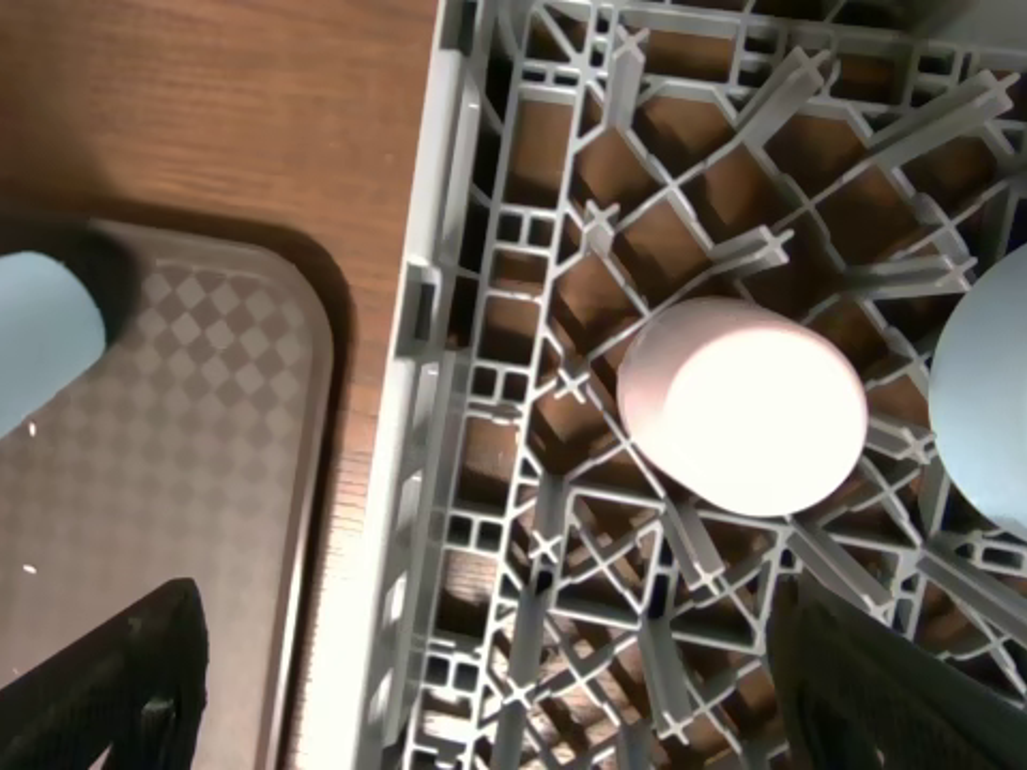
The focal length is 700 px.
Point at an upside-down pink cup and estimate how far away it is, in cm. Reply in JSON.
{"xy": [741, 407], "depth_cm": 19.7}
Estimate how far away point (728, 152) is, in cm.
27.9
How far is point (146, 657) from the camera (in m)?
0.090
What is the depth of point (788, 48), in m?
0.277
